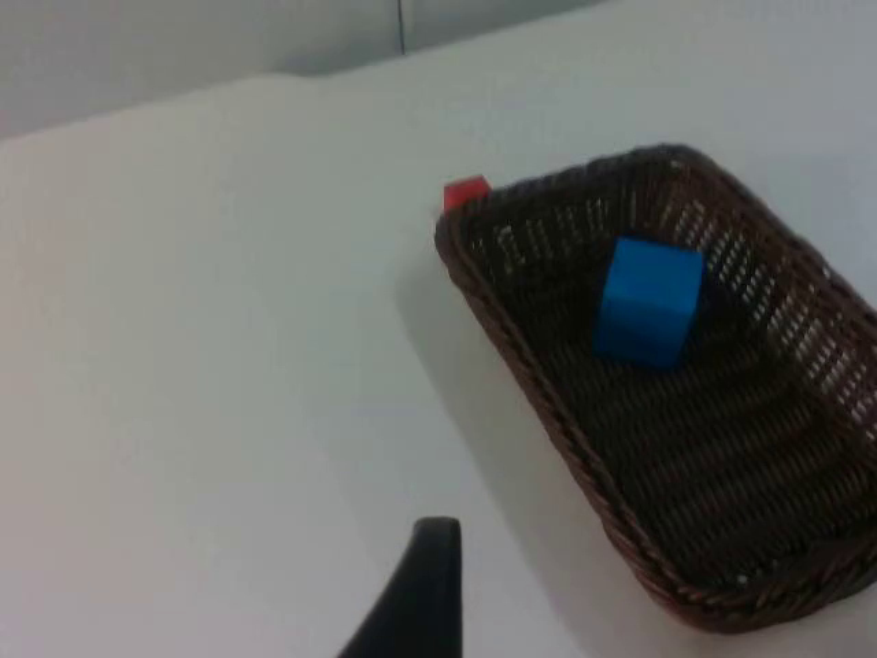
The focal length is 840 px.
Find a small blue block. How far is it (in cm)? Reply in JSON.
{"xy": [652, 284], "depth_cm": 46.5}
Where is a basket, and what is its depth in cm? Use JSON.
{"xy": [726, 466], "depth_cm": 45.0}
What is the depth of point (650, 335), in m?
0.47
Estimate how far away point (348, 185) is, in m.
0.64
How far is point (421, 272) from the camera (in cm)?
57.1
